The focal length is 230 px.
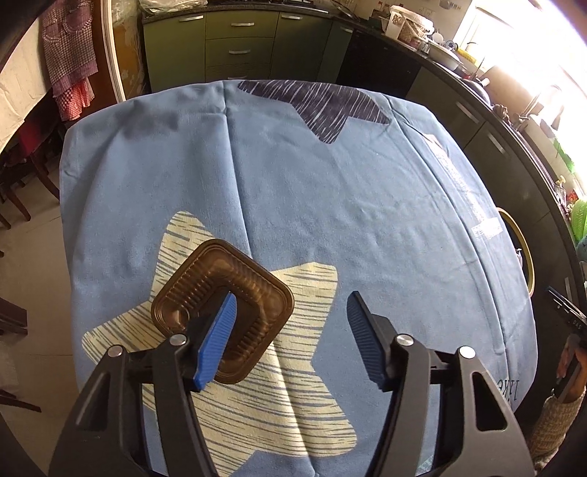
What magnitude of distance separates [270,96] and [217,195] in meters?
0.167

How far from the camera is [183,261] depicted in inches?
6.13

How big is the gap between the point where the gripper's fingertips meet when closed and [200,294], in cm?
6.5

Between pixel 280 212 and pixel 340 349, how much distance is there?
12.0 centimetres

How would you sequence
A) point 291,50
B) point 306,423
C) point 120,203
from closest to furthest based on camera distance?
point 306,423 < point 120,203 < point 291,50

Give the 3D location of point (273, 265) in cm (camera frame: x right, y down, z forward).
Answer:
(-1.3, 1.8, 16.7)

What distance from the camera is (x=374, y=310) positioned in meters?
0.164

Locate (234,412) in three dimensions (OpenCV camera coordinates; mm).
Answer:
(-37, 114, 114)

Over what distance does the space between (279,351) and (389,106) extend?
380 millimetres

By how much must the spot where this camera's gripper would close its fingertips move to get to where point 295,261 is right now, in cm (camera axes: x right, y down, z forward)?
(0.4, -1.9, 4.1)

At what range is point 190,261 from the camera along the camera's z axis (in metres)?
0.129

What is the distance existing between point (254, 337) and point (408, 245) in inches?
6.44

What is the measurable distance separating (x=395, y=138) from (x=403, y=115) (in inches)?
2.95

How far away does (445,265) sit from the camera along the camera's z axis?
0.650 ft

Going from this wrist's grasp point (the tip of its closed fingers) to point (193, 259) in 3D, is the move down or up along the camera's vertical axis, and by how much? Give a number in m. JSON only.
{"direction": "up", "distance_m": 0.023}

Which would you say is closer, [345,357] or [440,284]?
[345,357]

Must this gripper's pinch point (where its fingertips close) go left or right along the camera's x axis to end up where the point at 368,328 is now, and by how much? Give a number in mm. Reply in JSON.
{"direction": "right", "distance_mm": 33}

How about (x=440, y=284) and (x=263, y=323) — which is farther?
(x=440, y=284)

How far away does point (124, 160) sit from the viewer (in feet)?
0.609

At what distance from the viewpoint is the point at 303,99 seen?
26.3 centimetres

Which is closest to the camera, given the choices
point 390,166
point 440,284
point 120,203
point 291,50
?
point 120,203

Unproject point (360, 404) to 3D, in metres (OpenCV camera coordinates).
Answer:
(0.051, 0.121, 0.128)

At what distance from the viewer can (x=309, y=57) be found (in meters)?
1.287

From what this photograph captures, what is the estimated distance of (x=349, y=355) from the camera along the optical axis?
0.145m

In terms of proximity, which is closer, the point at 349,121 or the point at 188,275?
the point at 188,275

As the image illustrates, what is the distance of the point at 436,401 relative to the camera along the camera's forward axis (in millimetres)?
131

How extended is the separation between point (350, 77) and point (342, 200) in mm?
1413
